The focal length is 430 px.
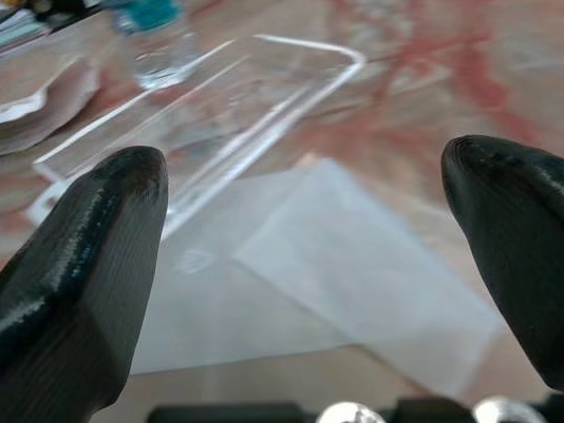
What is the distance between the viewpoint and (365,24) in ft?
1.07

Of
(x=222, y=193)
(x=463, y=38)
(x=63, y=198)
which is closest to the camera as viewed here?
(x=63, y=198)

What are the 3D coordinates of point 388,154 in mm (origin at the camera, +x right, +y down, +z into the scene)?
(52, -28, 210)

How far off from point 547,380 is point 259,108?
214 mm

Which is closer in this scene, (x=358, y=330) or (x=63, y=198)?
(x=63, y=198)

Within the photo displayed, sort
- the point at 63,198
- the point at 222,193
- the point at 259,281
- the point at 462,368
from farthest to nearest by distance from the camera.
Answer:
the point at 222,193 > the point at 259,281 > the point at 462,368 > the point at 63,198

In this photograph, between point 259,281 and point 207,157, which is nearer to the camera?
point 259,281

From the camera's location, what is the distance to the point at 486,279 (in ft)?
0.28

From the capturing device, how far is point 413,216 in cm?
17.7

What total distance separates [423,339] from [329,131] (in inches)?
4.96

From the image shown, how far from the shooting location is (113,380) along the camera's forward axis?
0.221ft

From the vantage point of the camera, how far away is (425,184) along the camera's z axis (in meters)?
0.19

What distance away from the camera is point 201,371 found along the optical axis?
0.14 metres

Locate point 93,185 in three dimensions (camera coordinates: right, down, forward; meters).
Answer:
(-0.031, -0.004, 0.070)

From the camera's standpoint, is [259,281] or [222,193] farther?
[222,193]

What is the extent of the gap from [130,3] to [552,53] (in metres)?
0.26

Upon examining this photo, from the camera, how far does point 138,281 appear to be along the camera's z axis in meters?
0.07

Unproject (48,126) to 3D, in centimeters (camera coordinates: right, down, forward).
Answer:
(-15.4, -5.6, 27.6)

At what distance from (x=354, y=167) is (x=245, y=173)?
53 mm

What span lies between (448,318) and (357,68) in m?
0.18

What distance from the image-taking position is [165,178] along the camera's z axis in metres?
0.10

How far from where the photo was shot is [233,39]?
34.4 centimetres

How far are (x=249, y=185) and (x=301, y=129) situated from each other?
5.2 centimetres
